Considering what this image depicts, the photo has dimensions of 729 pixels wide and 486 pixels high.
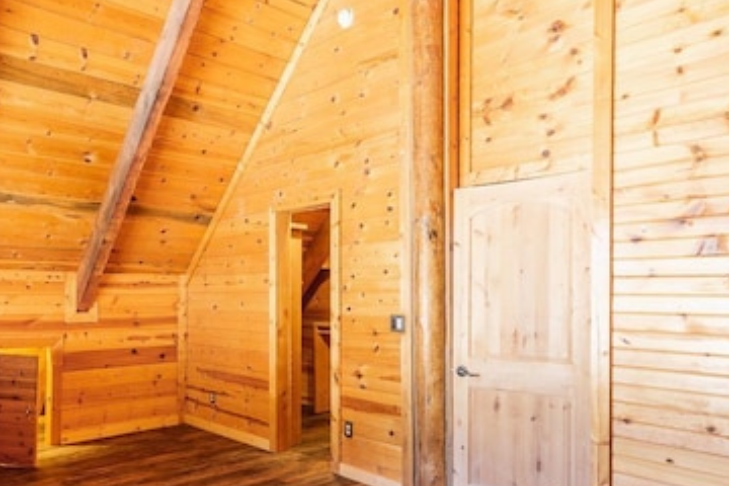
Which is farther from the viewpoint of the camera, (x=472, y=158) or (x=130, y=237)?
(x=130, y=237)

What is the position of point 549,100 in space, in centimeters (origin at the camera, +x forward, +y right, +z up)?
(349, 101, 78)

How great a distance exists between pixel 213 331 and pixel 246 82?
7.73 feet

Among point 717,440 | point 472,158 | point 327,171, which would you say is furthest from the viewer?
point 327,171

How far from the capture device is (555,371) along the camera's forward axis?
11.2ft

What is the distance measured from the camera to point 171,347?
5.83 meters

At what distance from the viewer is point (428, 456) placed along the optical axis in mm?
3779

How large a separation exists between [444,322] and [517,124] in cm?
128

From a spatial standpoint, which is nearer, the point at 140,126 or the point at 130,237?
the point at 140,126

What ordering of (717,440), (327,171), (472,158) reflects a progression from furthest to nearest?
(327,171)
(472,158)
(717,440)

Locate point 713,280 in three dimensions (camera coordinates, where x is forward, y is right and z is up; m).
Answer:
(2.73, 1.50, -0.18)

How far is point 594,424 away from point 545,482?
0.60 meters

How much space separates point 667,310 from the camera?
2.85m

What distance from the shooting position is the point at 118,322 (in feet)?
17.9

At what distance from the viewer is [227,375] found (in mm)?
5398

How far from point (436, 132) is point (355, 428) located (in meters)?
2.15

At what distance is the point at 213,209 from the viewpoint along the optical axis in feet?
18.3

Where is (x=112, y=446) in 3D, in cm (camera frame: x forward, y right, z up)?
(494, -228, -183)

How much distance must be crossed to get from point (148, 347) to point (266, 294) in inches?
61.2

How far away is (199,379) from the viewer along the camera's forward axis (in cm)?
572

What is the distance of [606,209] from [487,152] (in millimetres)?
922

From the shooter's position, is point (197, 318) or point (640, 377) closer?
point (640, 377)

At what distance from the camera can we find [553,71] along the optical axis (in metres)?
3.48
